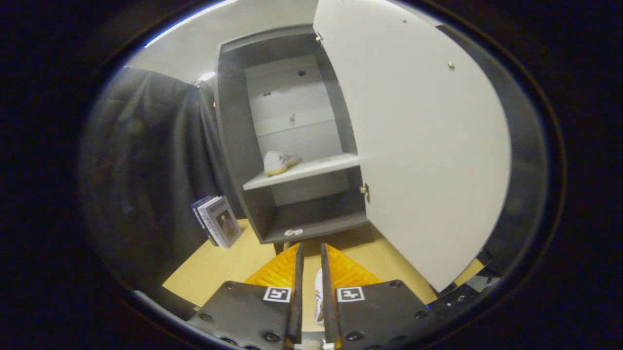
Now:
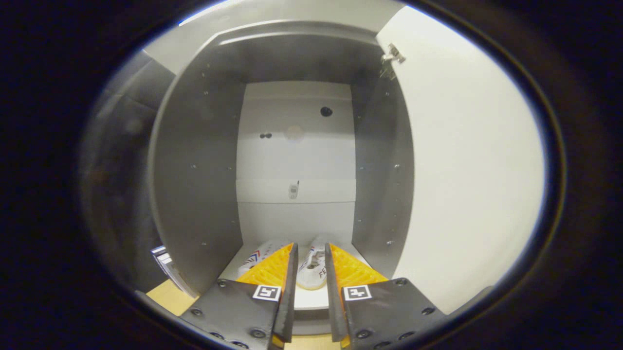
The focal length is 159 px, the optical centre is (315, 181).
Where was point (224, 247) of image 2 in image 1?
[254, 159]
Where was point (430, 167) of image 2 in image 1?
[345, 78]
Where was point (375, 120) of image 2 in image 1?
[327, 69]
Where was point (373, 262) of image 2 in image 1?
[351, 148]
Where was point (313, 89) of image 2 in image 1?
[289, 61]
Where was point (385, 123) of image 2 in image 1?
[330, 69]
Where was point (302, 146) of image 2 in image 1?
[291, 95]
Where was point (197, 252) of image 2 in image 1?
[240, 152]
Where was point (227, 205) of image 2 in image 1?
[252, 136]
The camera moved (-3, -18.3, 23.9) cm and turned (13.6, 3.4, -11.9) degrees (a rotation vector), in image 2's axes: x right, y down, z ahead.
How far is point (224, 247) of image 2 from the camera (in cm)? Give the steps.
In image 1: (254, 159)
Lens distortion: too large to triangulate
Estimated depth: about 29.4 cm
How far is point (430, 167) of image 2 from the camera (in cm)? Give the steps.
In image 1: (345, 78)
Lens distortion: too large to triangulate
Estimated depth: about 15.5 cm
